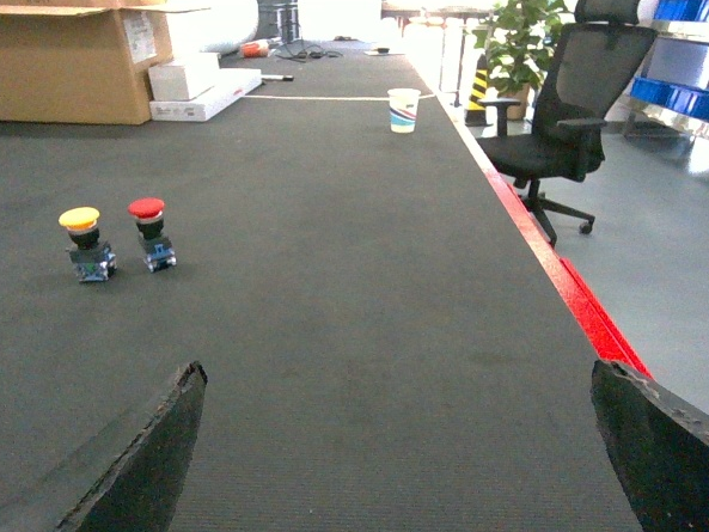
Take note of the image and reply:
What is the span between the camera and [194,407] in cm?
9.6

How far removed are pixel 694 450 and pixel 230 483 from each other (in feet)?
1.007

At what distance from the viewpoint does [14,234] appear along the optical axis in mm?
638

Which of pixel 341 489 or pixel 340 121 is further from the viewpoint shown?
pixel 340 121

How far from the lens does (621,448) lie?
0.090m

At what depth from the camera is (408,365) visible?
425 mm

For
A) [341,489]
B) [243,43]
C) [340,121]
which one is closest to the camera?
[341,489]

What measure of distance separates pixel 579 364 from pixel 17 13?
1.192 metres

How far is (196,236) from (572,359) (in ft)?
1.553

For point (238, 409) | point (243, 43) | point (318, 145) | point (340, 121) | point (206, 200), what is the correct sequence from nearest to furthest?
point (238, 409)
point (206, 200)
point (318, 145)
point (340, 121)
point (243, 43)

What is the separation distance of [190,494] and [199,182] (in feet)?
2.000

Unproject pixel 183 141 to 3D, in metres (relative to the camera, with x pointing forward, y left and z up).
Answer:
(1.030, 0.366, 0.266)

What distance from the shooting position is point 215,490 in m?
0.317

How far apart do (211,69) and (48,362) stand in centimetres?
110.0

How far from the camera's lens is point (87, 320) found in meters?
0.474

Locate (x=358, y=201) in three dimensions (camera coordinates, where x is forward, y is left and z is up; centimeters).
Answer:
(76.0, -0.5, 10.1)

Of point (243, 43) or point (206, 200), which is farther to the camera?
point (243, 43)

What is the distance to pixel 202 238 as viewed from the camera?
2.078ft

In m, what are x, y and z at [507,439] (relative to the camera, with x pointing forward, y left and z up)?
(0.355, -0.114, -0.129)

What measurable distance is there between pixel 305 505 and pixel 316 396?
9.4cm

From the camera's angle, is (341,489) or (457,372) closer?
(341,489)

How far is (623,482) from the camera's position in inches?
3.50

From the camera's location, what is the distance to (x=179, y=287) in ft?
1.729
